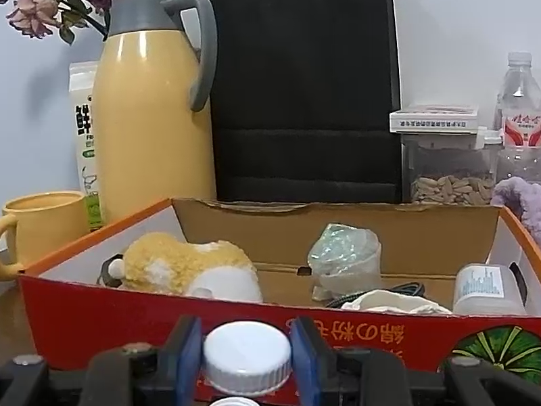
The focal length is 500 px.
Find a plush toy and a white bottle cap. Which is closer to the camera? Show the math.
Plush toy: at (192, 268), depth ≈ 35.9 cm
White bottle cap: at (247, 356), depth ≈ 12.0 cm
Depths: 12.0 < 35.9
Closer to the camera: white bottle cap
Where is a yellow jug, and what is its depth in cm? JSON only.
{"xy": [155, 113], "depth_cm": 51.8}
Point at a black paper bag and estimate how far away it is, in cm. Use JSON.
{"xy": [307, 86], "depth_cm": 60.0}
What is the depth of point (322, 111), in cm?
59.8
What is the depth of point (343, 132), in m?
0.590
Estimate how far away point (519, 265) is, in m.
0.316
